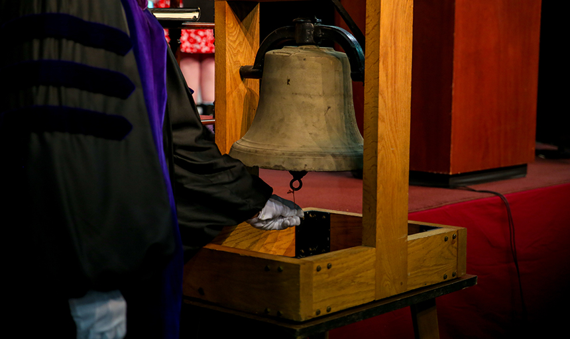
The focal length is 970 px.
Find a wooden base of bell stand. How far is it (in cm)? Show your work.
Pixel: (316, 276)
Edge pixels: (185, 280), (465, 254)
Span in the image = √((465 - 185)² + (280 - 254)²) = 281 px
Physical span ≈ 57.8 cm
Depth = focal length × physical span / span in the image = 970 × 57.8 / 281 = 199.5 cm
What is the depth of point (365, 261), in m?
1.99
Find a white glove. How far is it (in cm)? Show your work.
Pixel: (278, 215)
Edge pixels: (247, 222), (301, 209)
Span in the image = √((301 - 247)² + (222 - 209)²) = 56 px
Physical span ≈ 12.4 cm
Depth = focal length × physical span / span in the image = 970 × 12.4 / 56 = 214.8 cm
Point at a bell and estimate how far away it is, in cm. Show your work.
Pixel: (303, 114)
Edge pixels: (291, 169), (318, 46)
Span in the image = √((318 - 291)² + (169 - 46)²) = 126 px
Physical span ≈ 27.9 cm
Depth = focal length × physical span / span in the image = 970 × 27.9 / 126 = 214.8 cm
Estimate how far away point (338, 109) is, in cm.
217.2
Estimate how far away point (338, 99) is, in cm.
217.1
